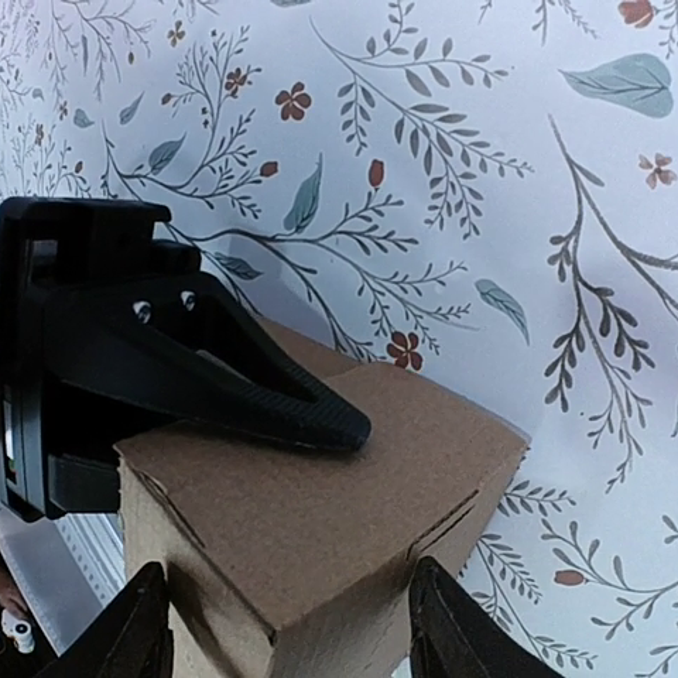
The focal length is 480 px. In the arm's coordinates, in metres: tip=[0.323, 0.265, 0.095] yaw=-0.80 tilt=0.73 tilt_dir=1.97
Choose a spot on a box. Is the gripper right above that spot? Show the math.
Box: at (288, 551)
Where the gripper would land: (288, 584)
Gap right in the image: about 0.005 m
Gap up in the image: about 0.014 m
Image right, in the arm's axes = (cos(yaw), sin(yaw)) = (cos(-0.80), sin(-0.80)) = (0.697, -0.717)
Image up, in the arm's axes = (-sin(yaw), cos(yaw)) = (0.717, 0.697)
Move = gap right * image right + gap up * image up = 0.005 * (0.697, -0.717) + 0.014 * (0.717, 0.697) = (0.014, 0.006) m
Target = tip + move = (0.323, 0.265) + (0.014, 0.006) = (0.337, 0.271) m
Length of the move = sqrt(0.014^2 + 0.006^2) = 0.015 m
Lined up (within 0.02 m)? 0.015 < 0.02, so yes
